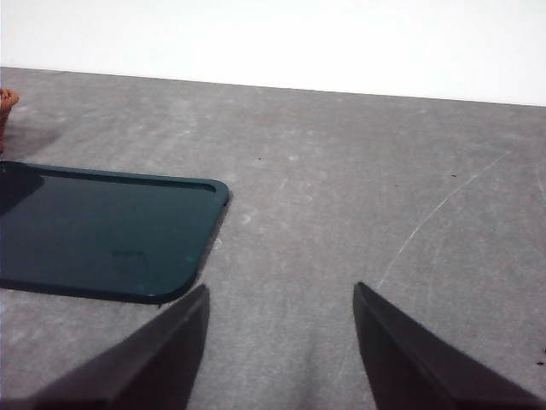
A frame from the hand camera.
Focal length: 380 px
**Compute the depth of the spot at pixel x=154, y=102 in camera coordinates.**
About 0.612 m.

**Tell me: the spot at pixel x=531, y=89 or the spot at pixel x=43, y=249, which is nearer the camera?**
The spot at pixel x=43, y=249.

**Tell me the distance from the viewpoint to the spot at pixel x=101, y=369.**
About 0.076 m.

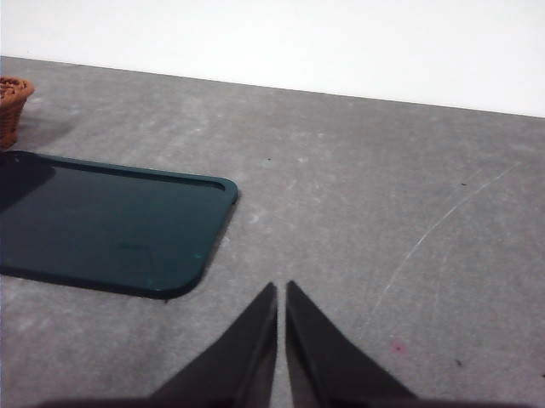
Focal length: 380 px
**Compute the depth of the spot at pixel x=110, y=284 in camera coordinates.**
About 0.270 m.

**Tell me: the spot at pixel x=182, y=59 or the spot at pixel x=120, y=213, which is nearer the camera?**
The spot at pixel x=120, y=213.

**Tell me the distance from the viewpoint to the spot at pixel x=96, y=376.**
About 0.219 m.

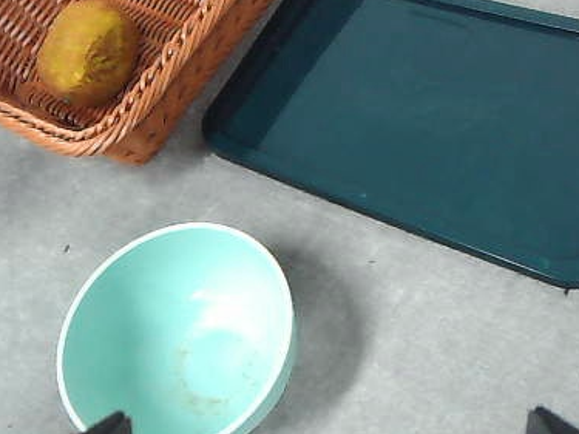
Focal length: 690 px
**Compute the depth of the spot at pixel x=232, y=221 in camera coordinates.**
About 0.427 m.

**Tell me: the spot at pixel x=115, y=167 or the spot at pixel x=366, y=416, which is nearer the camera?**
The spot at pixel x=366, y=416.

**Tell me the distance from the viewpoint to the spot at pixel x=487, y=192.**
About 0.382 m.

